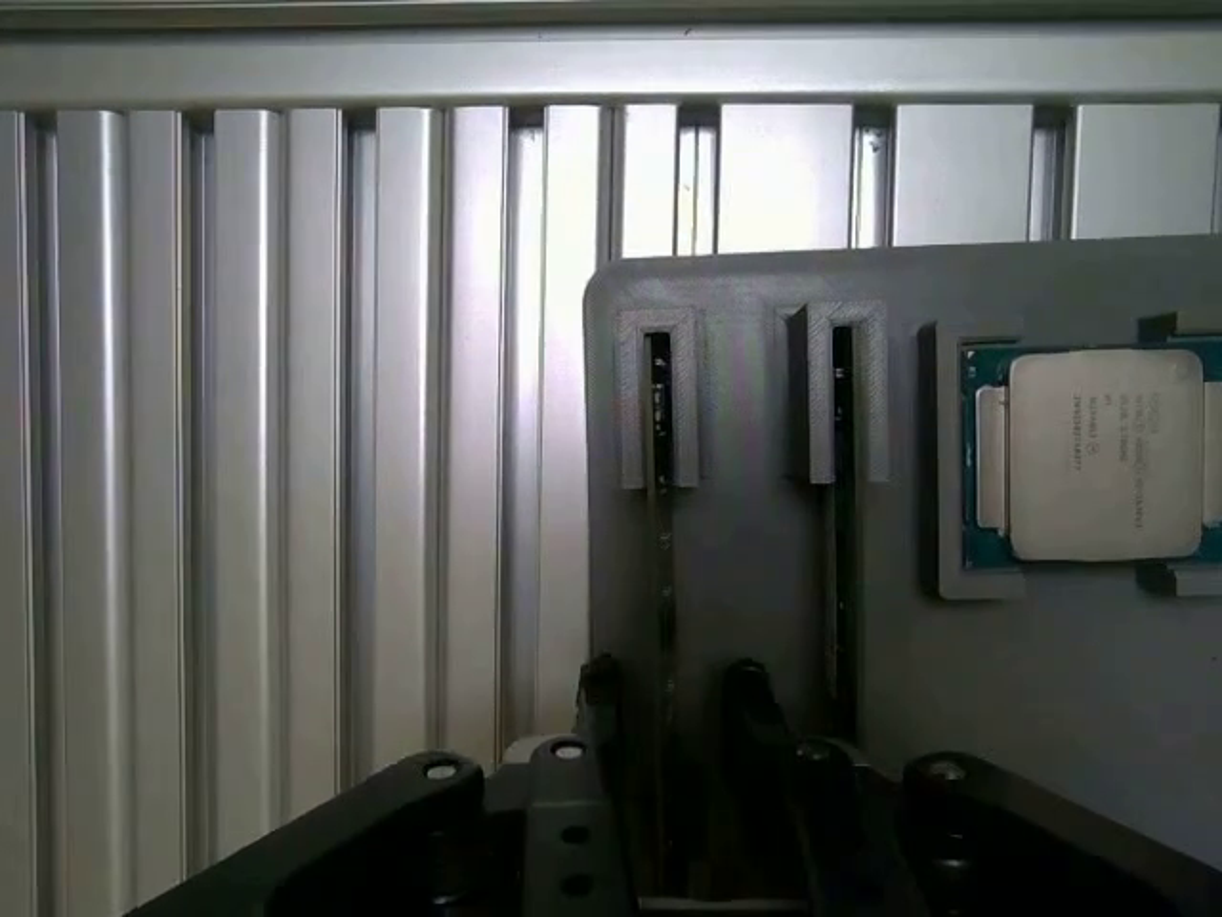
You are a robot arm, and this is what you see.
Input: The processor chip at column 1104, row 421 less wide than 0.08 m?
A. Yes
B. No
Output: A. Yes
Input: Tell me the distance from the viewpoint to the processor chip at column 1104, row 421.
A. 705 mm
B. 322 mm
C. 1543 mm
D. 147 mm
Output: D. 147 mm
